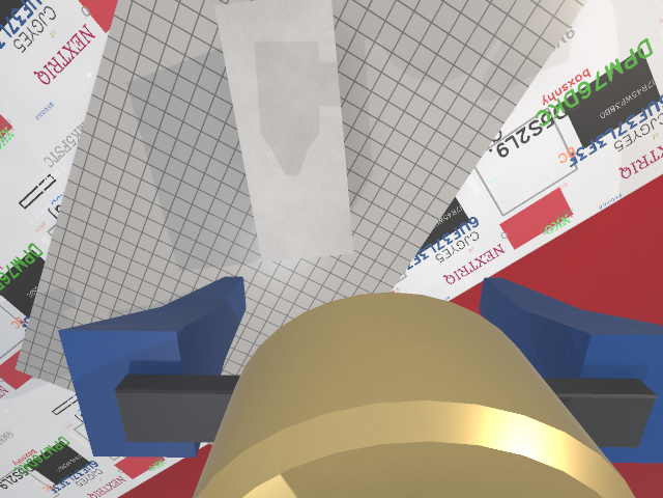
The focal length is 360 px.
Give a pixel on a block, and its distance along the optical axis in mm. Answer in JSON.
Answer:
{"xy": [289, 123], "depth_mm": 190}

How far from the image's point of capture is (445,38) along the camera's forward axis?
0.24 m

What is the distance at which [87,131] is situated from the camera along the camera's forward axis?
0.877ft

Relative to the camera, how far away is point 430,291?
315 mm

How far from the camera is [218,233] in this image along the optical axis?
0.29 meters

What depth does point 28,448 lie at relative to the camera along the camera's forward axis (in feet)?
1.26

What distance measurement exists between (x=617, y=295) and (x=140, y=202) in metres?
1.41

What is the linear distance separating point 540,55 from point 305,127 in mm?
180

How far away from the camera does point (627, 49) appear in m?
0.25

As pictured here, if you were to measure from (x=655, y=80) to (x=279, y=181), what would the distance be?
0.27 m

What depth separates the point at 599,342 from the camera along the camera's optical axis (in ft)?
0.26

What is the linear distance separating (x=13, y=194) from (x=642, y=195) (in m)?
1.40

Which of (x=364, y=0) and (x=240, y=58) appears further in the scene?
(x=364, y=0)

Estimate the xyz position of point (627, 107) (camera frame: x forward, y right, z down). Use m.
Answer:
(0.261, 0.213, -0.102)

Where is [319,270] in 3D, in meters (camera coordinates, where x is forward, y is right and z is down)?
(0.307, -0.010, 0.018)

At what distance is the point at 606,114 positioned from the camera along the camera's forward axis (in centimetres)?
26.3

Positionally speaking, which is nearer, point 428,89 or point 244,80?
point 244,80

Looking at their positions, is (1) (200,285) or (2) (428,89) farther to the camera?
(1) (200,285)
